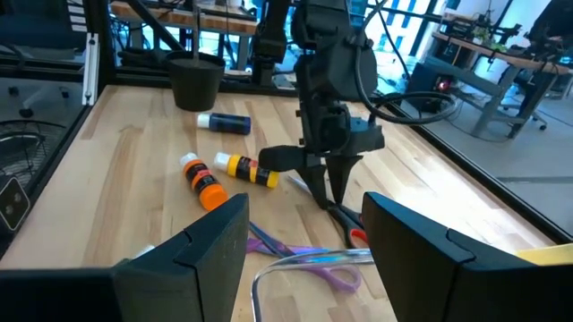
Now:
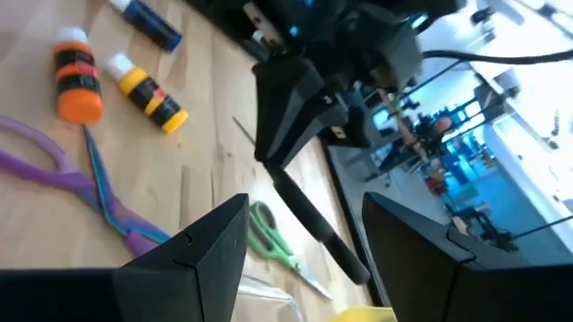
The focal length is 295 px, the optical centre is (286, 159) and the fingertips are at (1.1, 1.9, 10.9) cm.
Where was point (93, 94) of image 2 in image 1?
[215, 185]
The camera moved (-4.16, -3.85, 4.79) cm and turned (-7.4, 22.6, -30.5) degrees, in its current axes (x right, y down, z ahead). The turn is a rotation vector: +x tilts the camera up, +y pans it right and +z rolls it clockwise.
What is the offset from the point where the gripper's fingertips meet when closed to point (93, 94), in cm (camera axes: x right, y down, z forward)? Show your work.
In image 1: (215, 185)
Lens distortion: small
With the camera's turn undone = (215, 185) rotated by (7.4, -22.6, 30.5) degrees = (83, 67)
Parallax in y = 67 - 94 = -27 px
Pixels from centre = 67 - 159 = -92 px
Depth = (focal length × move down - pixels from centre × move ahead) / parallax = (295 × (-3.85) - (-92) × 4.79) / (-27) = (-1135.75 - (-440.68)) / (-27) = -695.07 / (-27) = 25.7 cm
Right of the camera ≈ -17.0 cm
Down from the camera ≈ -5.8 cm
Offset = (right, down, depth) - fingertips = (-17.0, -5.8, 25.7) - (1.1, 1.9, 10.9) = (-18.1, -7.7, 14.8) cm
Between the fingers? no
